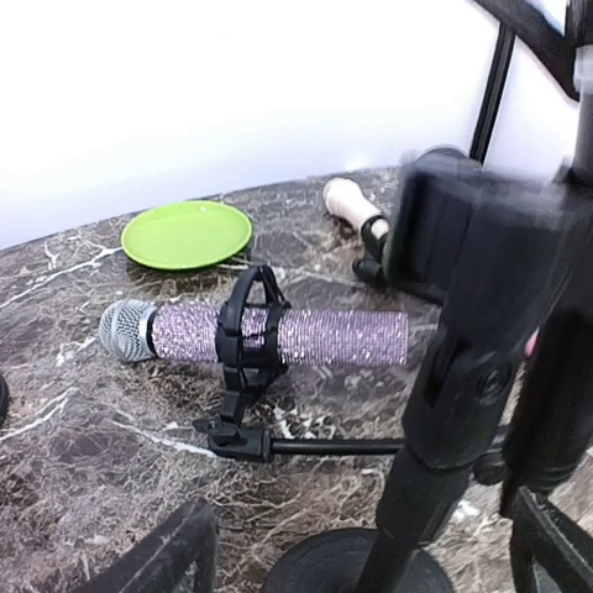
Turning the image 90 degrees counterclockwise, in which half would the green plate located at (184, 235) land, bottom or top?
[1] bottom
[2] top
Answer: [1] bottom
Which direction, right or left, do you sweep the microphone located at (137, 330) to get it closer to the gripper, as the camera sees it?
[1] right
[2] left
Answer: [1] right
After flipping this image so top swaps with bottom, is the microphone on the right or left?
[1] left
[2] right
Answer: [1] left
